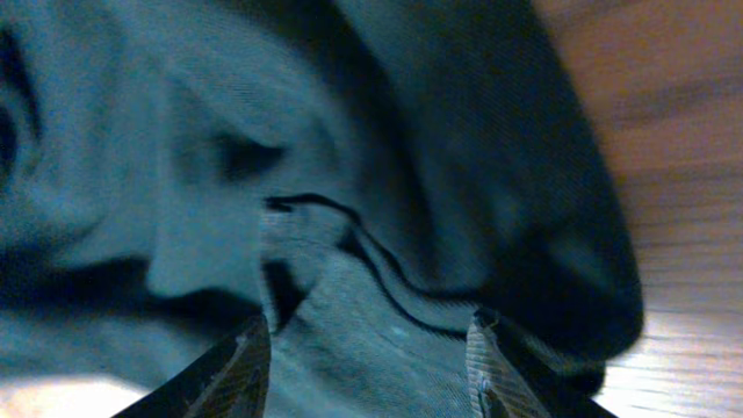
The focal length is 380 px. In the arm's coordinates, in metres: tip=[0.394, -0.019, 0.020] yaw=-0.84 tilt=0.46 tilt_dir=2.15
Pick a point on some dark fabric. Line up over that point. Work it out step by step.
Dark fabric: pixel (323, 152)
Going straight down, the gripper lands at: (407, 290)
Error right in the picture ≈ -0.031 m
Error up in the picture ≈ 0.040 m
Picture right, in the arm's axes = (cos(yaw), sin(yaw)) = (cos(-0.84), sin(-0.84)) = (0.667, -0.745)
Picture up, in the arm's axes = (-sin(yaw), cos(yaw)) = (0.745, 0.667)
Move = error right × picture right + error up × picture up = -0.031 × (0.667, -0.745) + 0.040 × (0.745, 0.667) = (0.009, 0.050) m
Goal = tip + move = (0.394, -0.019) + (0.009, 0.050) = (0.403, 0.031) m
Length of the move = √(0.009² + 0.050²) = 0.051 m
Lined up to begin with (within 0.02 m)? 0.051 ≥ 0.02, so no
